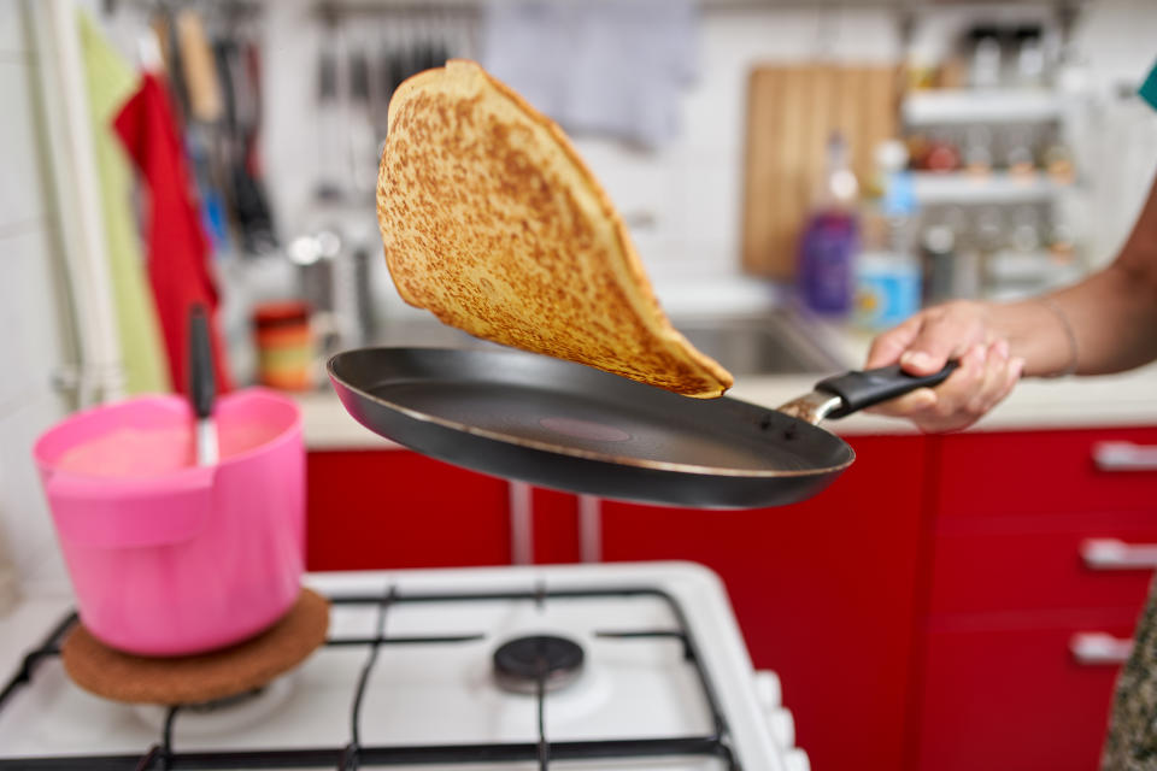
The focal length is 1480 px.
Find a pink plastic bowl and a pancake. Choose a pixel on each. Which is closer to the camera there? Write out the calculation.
Pink plastic bowl: at (182, 524), depth ≈ 91.1 cm
Pancake: at (520, 234), depth ≈ 77.4 cm
Comparison: 77.4 < 91.1
Answer: pancake
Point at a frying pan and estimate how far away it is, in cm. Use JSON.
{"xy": [604, 425], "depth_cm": 93.3}
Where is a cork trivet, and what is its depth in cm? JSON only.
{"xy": [198, 666], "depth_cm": 95.5}
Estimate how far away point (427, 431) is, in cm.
77.7
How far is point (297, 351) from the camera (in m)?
1.758
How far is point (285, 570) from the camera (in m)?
0.982
